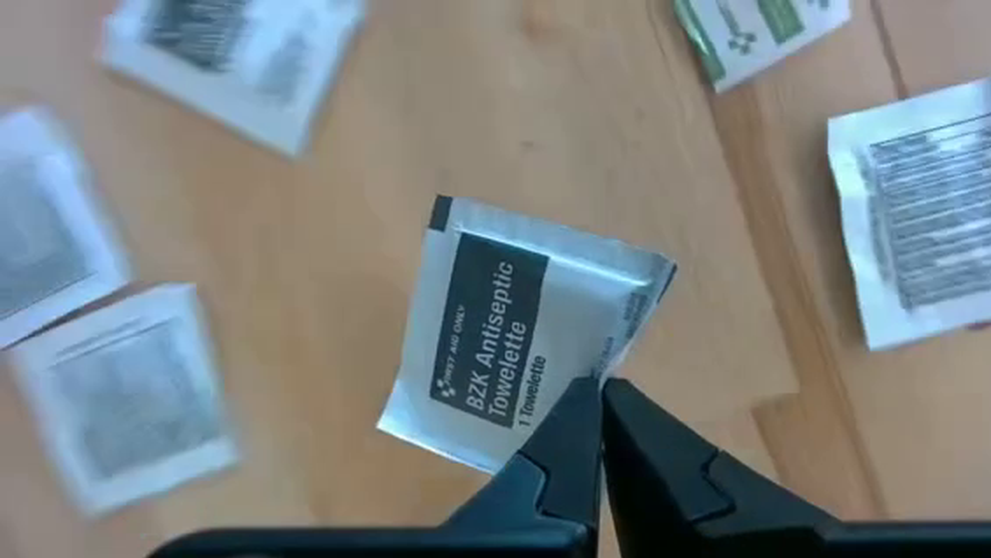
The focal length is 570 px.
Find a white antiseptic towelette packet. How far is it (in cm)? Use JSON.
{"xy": [965, 225], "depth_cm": 13.6}
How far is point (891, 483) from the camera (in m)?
0.145
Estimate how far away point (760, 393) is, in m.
0.145
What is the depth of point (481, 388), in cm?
11.9
